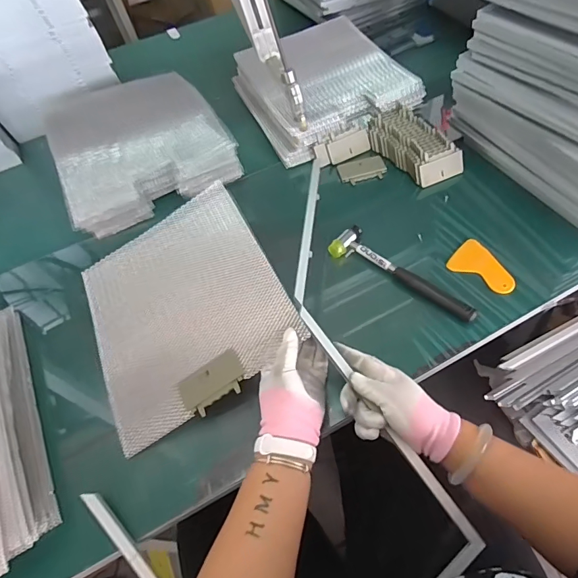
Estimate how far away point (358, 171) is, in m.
0.76
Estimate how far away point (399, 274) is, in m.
0.61
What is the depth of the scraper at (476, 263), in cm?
62.8
